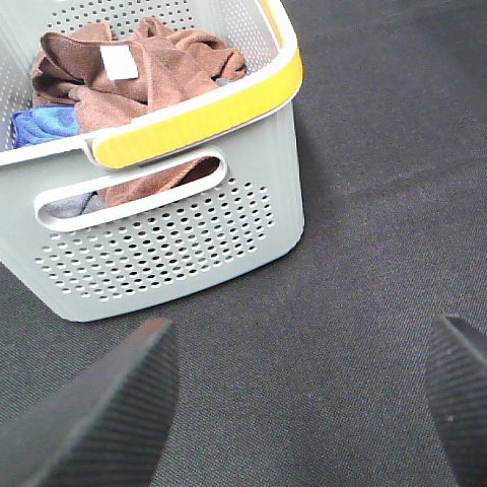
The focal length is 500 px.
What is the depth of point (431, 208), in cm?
47.0
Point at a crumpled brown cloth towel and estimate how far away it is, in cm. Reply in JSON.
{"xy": [151, 66], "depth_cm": 46.4}
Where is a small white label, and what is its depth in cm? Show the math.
Pixel: (121, 63)
Edge pixels: (104, 65), (134, 59)
Size in pixels = √((134 − 104)² + (65 − 59)²) = 31 px
Physical size ≈ 2.7 cm
Depth = focal length × physical size ÷ size in pixels = 500 × 2.7 ÷ 31 = 43.5 cm
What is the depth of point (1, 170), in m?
0.282
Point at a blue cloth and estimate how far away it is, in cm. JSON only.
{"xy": [44, 124], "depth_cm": 48.1}
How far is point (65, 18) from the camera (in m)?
0.574
